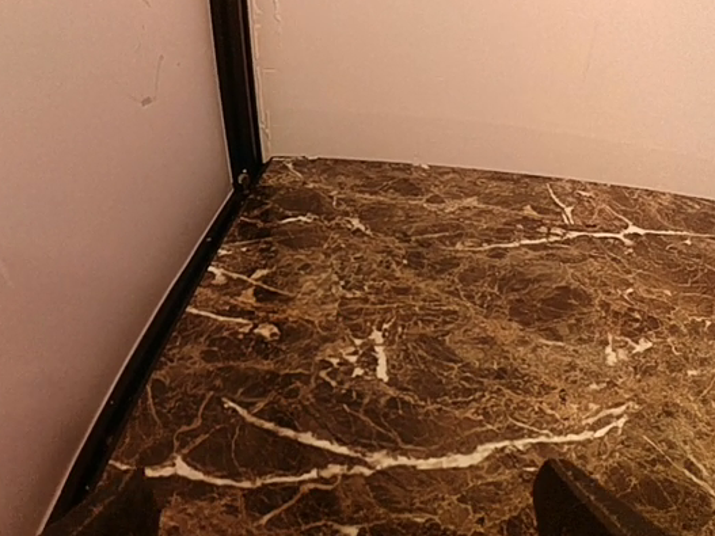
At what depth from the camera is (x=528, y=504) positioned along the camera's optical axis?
0.195 metres

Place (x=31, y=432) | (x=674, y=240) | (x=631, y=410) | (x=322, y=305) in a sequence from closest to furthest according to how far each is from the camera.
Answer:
(x=31, y=432), (x=631, y=410), (x=322, y=305), (x=674, y=240)

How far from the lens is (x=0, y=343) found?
18.4cm

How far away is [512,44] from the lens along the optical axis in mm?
402

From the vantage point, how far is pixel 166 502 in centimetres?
19.2

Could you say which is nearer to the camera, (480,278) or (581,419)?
(581,419)

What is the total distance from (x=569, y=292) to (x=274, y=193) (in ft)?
0.862

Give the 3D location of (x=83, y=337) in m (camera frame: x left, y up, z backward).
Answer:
(0.171, -0.045, -0.255)

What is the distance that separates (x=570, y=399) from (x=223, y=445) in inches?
7.55

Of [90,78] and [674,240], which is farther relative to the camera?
[674,240]

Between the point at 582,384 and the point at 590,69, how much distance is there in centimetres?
32.5

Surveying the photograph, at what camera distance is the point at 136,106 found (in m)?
0.296

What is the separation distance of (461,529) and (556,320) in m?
0.157

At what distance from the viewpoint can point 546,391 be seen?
246 mm

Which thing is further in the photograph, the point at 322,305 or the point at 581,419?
the point at 322,305

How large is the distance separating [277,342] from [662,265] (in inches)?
12.34

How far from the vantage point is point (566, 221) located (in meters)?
0.382

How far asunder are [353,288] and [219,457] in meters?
0.146

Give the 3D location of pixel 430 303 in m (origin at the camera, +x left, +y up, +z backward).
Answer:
(-0.048, -0.023, -0.304)

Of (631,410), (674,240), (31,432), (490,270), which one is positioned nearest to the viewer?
(31,432)

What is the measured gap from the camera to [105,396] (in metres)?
0.276

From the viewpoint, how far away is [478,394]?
247 mm

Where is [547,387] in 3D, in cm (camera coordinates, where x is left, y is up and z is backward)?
(-11.0, -6.9, -24.9)
